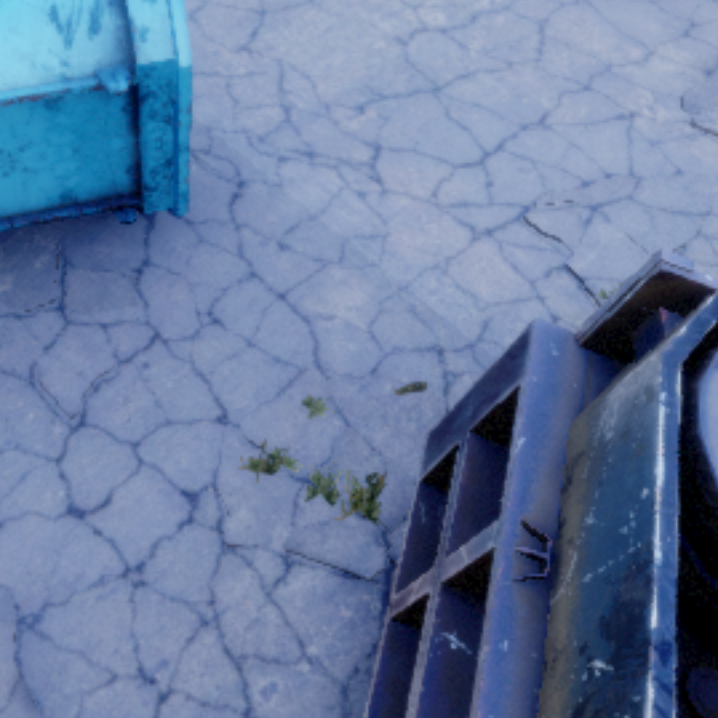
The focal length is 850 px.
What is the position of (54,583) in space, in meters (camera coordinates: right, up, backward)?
(-2.03, -1.48, -5.54)

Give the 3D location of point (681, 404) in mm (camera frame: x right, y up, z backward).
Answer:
(1215, -153, -3708)

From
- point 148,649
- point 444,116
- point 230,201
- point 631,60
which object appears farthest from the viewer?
point 631,60

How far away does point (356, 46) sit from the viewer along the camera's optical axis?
9103 millimetres

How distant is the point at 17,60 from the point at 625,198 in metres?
5.62

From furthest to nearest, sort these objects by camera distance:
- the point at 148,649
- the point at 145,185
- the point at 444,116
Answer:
1. the point at 444,116
2. the point at 145,185
3. the point at 148,649

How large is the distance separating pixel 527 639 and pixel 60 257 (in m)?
5.00

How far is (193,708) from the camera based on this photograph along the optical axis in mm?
5330

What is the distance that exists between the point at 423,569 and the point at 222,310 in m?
2.83

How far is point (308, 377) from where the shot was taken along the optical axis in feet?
21.8

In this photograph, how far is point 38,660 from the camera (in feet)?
17.3

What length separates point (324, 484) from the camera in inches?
240

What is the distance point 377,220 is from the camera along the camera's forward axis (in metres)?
7.75

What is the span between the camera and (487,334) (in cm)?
724

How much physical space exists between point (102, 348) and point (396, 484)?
245 cm

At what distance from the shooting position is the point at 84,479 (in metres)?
5.96

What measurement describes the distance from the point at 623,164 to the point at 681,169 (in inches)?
21.1

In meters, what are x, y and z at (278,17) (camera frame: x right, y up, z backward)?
(-0.91, 3.83, -9.23)

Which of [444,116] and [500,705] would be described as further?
[444,116]

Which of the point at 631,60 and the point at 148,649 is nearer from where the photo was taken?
the point at 148,649

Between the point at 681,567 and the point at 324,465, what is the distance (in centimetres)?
305

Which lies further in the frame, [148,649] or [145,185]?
[145,185]

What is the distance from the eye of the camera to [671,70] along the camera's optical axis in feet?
31.3
